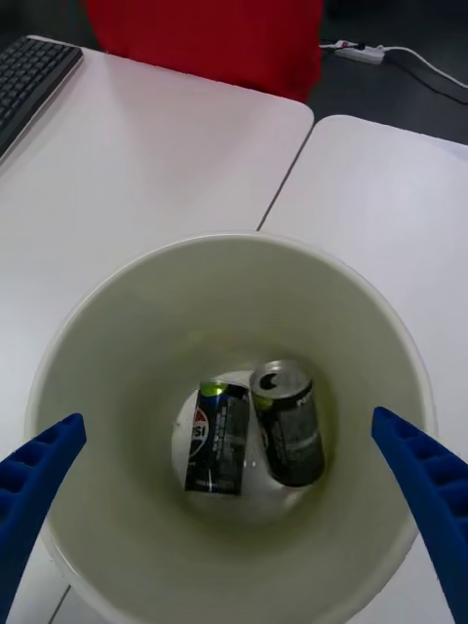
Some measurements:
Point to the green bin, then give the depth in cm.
[118, 292], 23.7 centimeters
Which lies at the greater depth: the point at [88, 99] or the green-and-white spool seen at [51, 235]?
Green-and-white spool not visible.
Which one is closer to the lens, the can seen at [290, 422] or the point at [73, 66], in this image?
The can seen at [290, 422].
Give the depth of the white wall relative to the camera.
White wall not visible.
